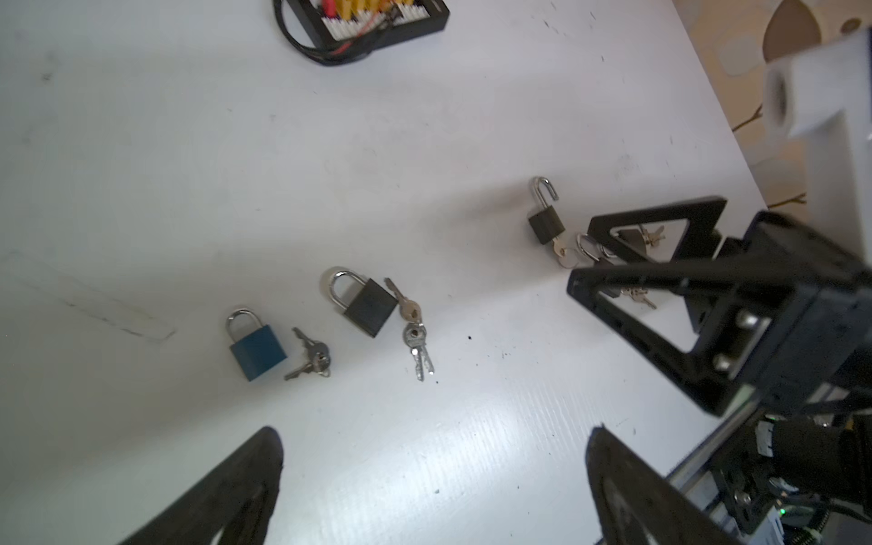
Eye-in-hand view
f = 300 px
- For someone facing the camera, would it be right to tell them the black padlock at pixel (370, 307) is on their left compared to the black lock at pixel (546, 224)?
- no
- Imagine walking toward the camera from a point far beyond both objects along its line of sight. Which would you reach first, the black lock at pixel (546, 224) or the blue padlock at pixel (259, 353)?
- the black lock
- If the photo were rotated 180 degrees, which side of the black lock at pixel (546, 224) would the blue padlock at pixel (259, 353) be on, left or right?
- right
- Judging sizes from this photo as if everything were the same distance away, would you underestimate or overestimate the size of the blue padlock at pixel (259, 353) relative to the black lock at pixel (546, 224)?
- overestimate
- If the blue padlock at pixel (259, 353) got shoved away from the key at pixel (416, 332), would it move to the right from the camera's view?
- no
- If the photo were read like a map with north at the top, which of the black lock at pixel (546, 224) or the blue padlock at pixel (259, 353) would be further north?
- the black lock
